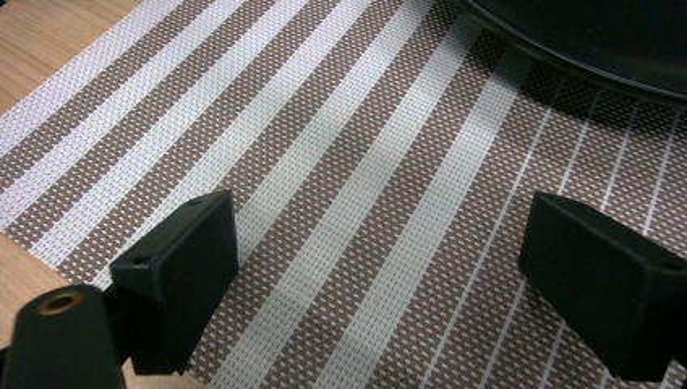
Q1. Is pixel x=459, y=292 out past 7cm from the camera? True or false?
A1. True

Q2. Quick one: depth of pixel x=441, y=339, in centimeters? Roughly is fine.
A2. 9cm, roughly.

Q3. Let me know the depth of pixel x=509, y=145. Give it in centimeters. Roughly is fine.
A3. Somewhere near 12cm.

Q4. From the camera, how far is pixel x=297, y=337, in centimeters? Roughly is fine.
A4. Approximately 9cm.

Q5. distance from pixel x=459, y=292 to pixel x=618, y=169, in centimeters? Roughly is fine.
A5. The distance is about 7cm.

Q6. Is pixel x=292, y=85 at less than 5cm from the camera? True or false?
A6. False

